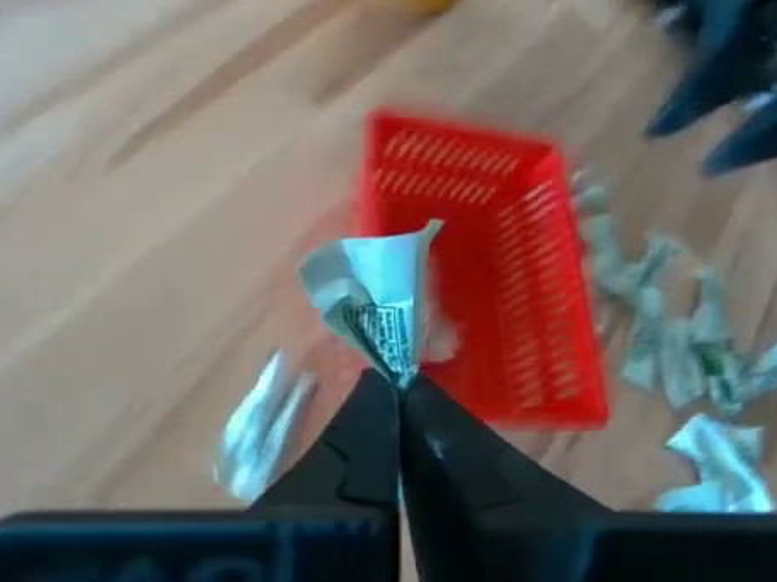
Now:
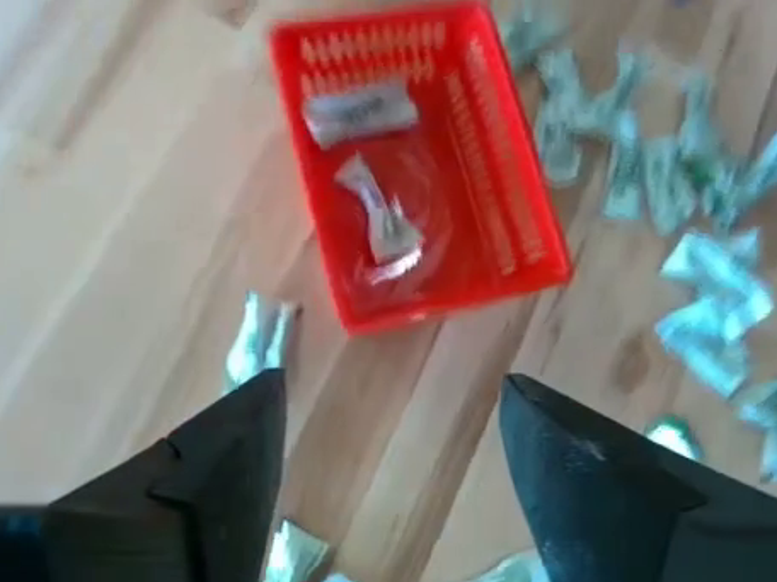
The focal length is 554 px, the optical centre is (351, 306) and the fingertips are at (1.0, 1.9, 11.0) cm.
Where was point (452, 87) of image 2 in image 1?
[504, 218]
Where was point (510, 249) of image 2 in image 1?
[539, 384]
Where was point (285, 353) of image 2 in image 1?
[291, 432]
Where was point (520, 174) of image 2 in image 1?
[567, 318]
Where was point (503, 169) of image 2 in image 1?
[547, 308]
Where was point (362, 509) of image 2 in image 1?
out of view
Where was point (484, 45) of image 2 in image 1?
[556, 192]
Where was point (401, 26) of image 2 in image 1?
[480, 147]
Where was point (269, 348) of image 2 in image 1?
[275, 423]
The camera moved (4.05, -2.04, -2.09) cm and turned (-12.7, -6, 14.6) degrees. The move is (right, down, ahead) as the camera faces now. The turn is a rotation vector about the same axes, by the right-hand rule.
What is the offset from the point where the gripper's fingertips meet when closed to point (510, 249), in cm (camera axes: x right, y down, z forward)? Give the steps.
In image 1: (539, 384)
Lens distortion: small
With the camera's turn undone = (539, 384) rotated by (12.7, 6, -14.6) degrees = (605, 203)
Shift in x = 605 − 510 = 95 px
Pixels from centre = 605 − 351 = 254 px
Depth = (focal length × move right − pixels from centre × move ahead) / shift = (554 × 4.05 − 254 × (-2.09)) / 95 = (2243.7 − (-530.86)) / 95 = 2774.56 / 95 = 29.2 cm
Right of the camera = (x − centre x) × depth / focal length = (510 − 351) × 29.2 / 554 = 8.4 cm
Down from the camera = (y − centre y) × depth / focal length = (249 − 306) × 29.2 / 554 = -3.0 cm
Offset = (right, down, depth) − fingertips = (8.4, -3.0, 29.2) − (1.0, 1.9, 11.0) = (7.4, -4.9, 18.2) cm
Between the fingers? no
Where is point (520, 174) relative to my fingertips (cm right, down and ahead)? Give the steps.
In image 1: (567, 318)
Lens distortion: small
With the camera's turn undone = (567, 318) rotated by (12.7, 6, -14.6) degrees = (624, 125)
Shift in x = 624 − 520 = 104 px
Pixels from centre = 624 − 351 = 273 px
Depth = (focal length × move right − pixels from centre × move ahead) / shift = (554 × 4.05 − 273 × (-2.09)) / 104 = (2243.7 − (-570.57)) / 104 = 2814.27 / 104 = 27.1 cm
Right of the camera = (x − centre x) × depth / focal length = (520 − 351) × 27.1 / 554 = 8.3 cm
Down from the camera = (y − centre y) × depth / focal length = (174 − 306) × 27.1 / 554 = -6.5 cm
Offset = (right, down, depth) − fingertips = (8.3, -6.5, 27.1) − (1.0, 1.9, 11.0) = (7.3, -8.4, 16.1) cm
Between the fingers? no
